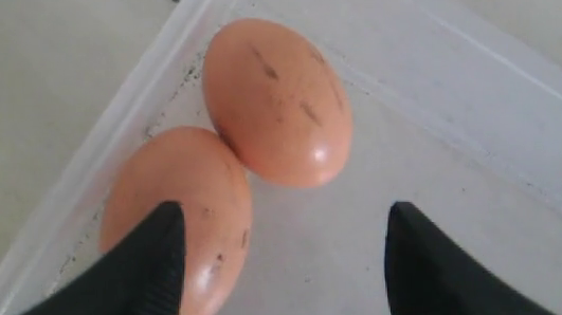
To face the brown egg seen at (276, 99) head-on, the hand should translate 0.2 inches to the left and 0.8 inches up.
